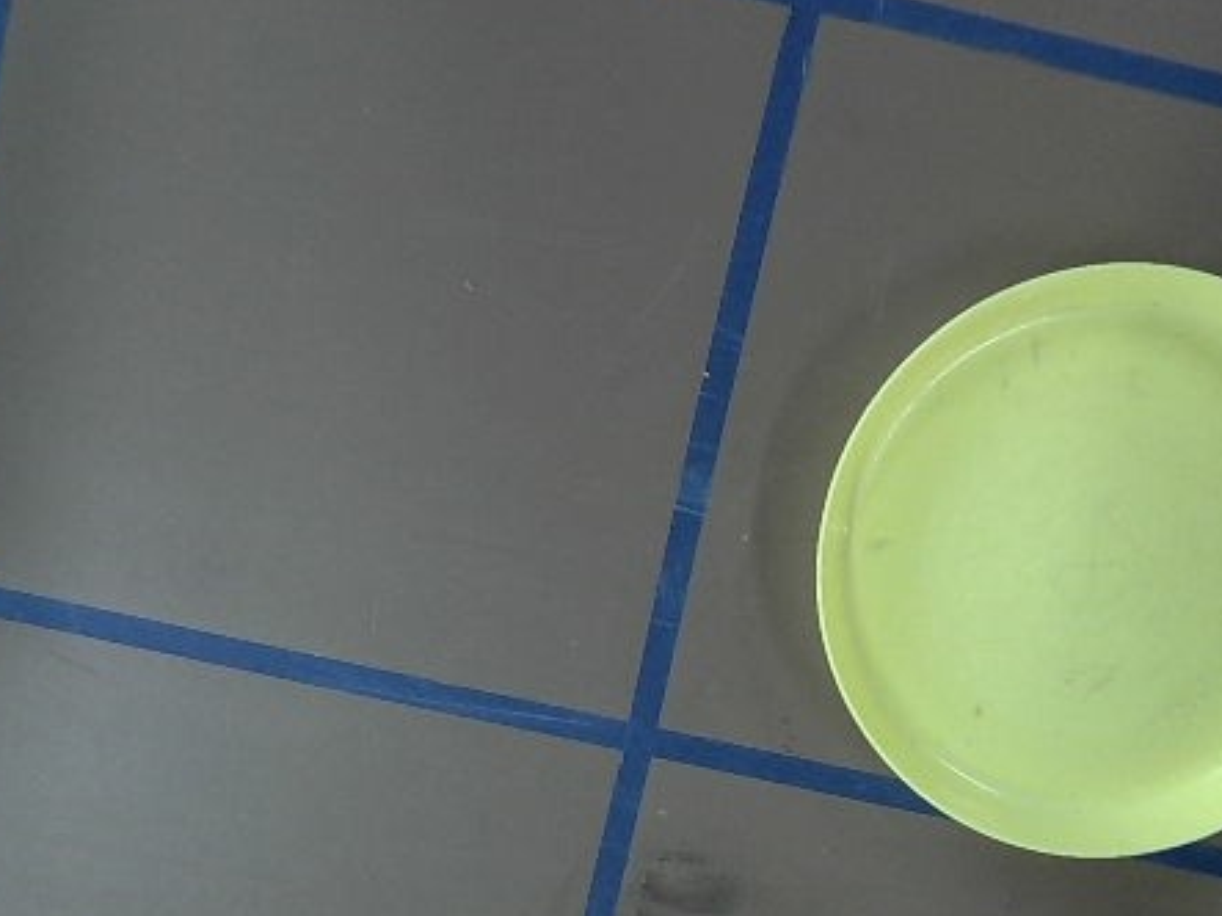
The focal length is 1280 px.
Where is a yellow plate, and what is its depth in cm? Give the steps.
Location: (1115, 520)
Edges: (1113, 266), (1113, 853)
Apparent size = 853 − 266 = 587 px
Physical size ≈ 18.4 cm
Depth = focal length × physical size ÷ apparent size = 1280 × 18.4 ÷ 587 = 40.1 cm
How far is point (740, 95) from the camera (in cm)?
39.1
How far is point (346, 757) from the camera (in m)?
0.420
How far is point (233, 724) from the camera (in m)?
0.418
